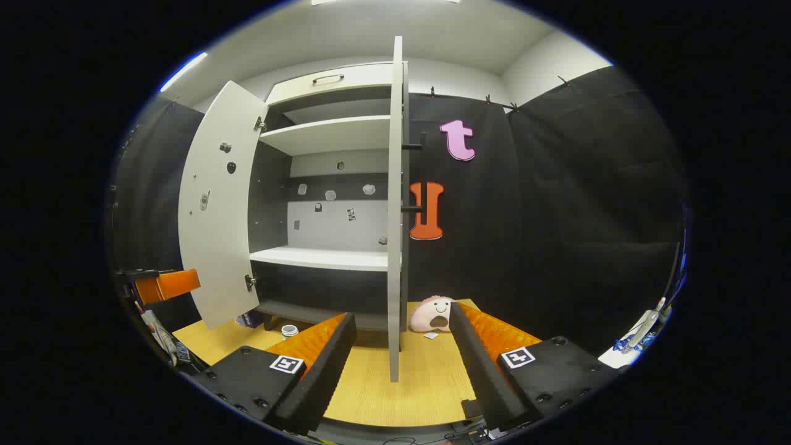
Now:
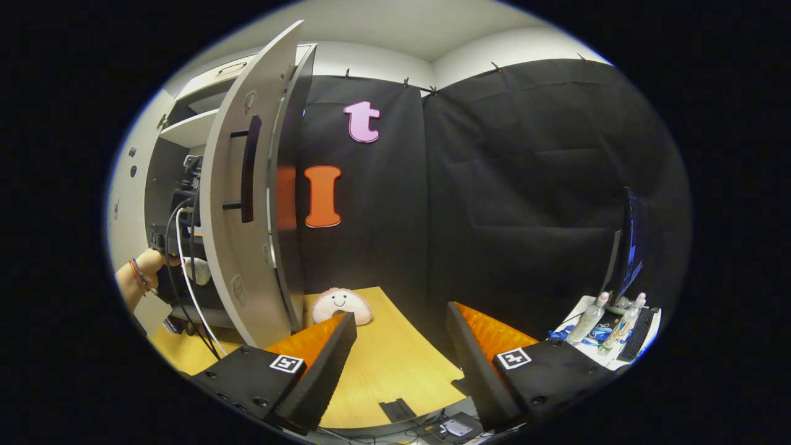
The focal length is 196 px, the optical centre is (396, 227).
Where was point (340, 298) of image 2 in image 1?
[442, 305]
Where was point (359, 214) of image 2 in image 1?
[461, 229]
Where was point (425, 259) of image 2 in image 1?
[516, 275]
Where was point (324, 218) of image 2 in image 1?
[427, 231]
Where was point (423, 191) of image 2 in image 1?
[518, 208]
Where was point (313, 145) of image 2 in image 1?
[415, 162]
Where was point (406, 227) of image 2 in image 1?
[503, 243]
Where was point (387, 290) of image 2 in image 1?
[480, 299]
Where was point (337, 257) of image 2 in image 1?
[436, 269]
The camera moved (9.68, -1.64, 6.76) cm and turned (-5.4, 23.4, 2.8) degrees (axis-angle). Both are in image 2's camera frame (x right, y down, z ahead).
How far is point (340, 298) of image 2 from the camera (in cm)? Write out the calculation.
In image 1: (442, 305)
Lens distortion: too large to triangulate
Depth by eye ≈ 61.0 cm
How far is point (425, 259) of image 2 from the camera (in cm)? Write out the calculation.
In image 1: (516, 275)
Lens distortion: too large to triangulate
Depth by eye ≈ 107.7 cm
